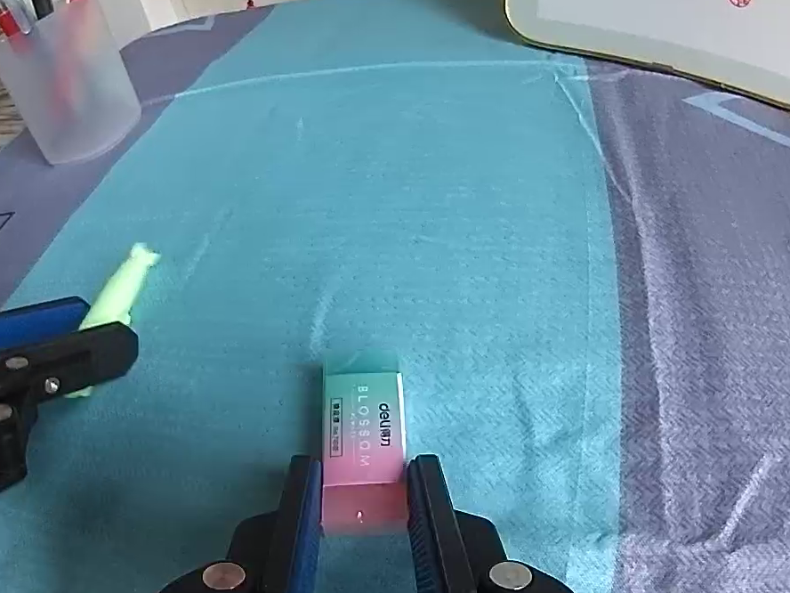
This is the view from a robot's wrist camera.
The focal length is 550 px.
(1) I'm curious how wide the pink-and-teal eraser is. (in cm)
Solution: 1.9 centimeters.
